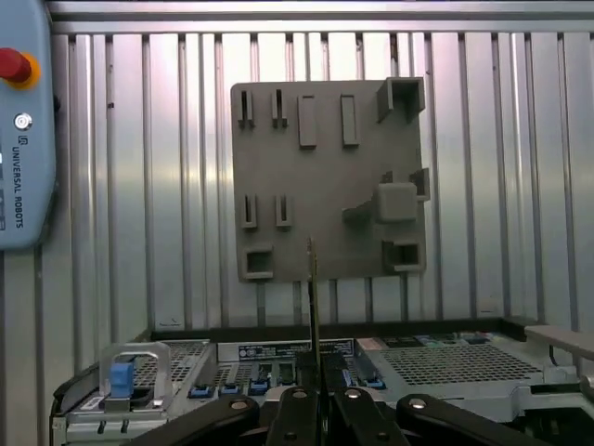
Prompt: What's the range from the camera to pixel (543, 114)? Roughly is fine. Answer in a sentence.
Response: The depth is 421 millimetres.

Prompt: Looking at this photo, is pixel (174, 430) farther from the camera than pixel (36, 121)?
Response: no

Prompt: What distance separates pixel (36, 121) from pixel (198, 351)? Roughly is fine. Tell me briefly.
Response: Estimated: 276 millimetres.

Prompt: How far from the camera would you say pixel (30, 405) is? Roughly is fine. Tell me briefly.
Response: Depth: 389 millimetres.

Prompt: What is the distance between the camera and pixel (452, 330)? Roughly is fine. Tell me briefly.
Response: 390 millimetres or so.

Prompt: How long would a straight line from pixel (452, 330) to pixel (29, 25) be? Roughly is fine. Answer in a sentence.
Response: That's roughly 529 millimetres.

